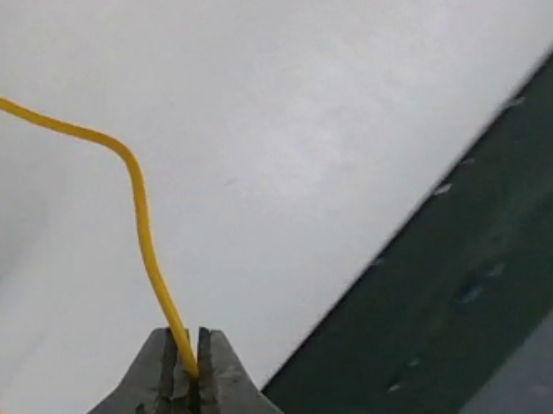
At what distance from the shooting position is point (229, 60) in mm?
229

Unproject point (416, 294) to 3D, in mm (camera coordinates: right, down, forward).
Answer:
(62, 40, 330)

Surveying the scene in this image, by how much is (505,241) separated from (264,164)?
0.475ft

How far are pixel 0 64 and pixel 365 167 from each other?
139mm

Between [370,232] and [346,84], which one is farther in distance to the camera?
[370,232]

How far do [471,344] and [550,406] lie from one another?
0.363 ft

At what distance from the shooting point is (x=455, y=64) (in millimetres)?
277

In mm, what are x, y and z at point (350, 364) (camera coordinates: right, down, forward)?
(33, 72, 330)

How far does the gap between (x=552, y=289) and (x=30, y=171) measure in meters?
0.278

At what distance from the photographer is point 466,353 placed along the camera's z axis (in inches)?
14.67

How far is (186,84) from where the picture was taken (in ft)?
0.738

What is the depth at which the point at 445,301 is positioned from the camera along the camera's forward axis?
0.343m

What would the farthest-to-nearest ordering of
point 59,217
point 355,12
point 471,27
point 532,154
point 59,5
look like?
point 532,154 > point 471,27 > point 355,12 > point 59,217 > point 59,5

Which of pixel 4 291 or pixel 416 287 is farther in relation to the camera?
pixel 416 287

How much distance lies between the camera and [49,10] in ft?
0.639

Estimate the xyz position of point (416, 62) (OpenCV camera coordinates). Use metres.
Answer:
(0.049, -0.051, 0.268)

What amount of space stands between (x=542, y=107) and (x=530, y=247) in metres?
0.074

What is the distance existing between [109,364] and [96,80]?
0.355ft

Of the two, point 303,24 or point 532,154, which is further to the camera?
point 532,154

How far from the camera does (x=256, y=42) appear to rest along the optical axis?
231 millimetres

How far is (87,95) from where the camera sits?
0.692 feet

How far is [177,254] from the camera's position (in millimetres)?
254

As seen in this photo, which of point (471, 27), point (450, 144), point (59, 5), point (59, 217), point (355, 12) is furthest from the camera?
point (450, 144)
